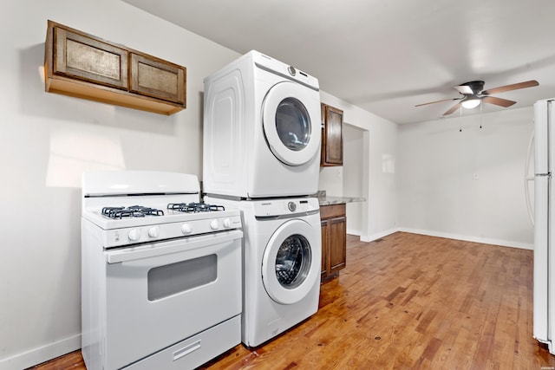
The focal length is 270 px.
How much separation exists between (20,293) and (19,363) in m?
0.42

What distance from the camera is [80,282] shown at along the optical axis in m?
1.80

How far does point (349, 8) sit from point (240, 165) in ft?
4.74

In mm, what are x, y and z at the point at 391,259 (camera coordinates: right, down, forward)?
(1676, 1096, 3912)

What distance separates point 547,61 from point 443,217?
11.1 feet

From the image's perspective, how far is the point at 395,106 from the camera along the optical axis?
4.58 metres

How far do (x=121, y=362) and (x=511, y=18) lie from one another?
11.4 feet

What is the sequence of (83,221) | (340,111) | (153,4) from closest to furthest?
(83,221), (153,4), (340,111)

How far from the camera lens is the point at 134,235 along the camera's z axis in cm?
126

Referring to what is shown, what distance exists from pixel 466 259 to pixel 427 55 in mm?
3002

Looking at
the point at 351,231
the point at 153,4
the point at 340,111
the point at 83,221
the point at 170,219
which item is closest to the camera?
the point at 170,219

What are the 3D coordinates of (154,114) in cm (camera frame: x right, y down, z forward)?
(-99, -57, 216)

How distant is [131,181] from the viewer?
6.21 feet

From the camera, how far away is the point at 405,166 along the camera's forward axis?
19.7 ft

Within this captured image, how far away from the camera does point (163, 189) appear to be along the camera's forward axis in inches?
80.0

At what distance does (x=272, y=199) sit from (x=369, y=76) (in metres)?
2.33

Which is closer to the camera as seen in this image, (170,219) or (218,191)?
(170,219)

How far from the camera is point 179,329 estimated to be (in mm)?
1464

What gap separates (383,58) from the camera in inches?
112

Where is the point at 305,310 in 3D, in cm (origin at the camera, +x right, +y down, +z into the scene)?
(23, 101, 213)

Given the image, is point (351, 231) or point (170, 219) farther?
point (351, 231)

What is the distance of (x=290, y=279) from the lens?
2.13m

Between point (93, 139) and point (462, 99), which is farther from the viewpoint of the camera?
point (462, 99)
